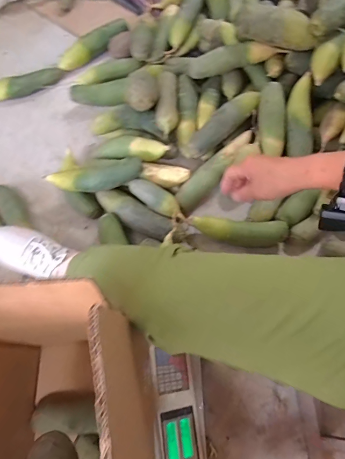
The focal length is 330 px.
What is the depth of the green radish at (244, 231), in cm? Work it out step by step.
Endpoints: (187, 223), (289, 230)
Actual size ≈ 22.7 cm
Apparent size = √((289 − 187)² + (230 − 223)²) = 102 px
Depth = focal length × actual size ÷ apparent size = 330 × 22.7 ÷ 102 = 73.4 cm
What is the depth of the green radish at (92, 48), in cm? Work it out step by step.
Endpoints: (58, 68), (126, 21)
Actual size ≈ 25.0 cm
Apparent size = √((126 − 58)² + (68 − 21)²) = 83 px
Depth = focal length × actual size ÷ apparent size = 330 × 25.0 ÷ 83 = 99.4 cm
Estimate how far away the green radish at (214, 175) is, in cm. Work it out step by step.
Endpoints: (250, 130), (180, 207)
Actual size ≈ 24.3 cm
Apparent size = √((250 − 180)² + (207 − 130)²) = 104 px
Depth = focal length × actual size ÷ apparent size = 330 × 24.3 ÷ 104 = 77.1 cm
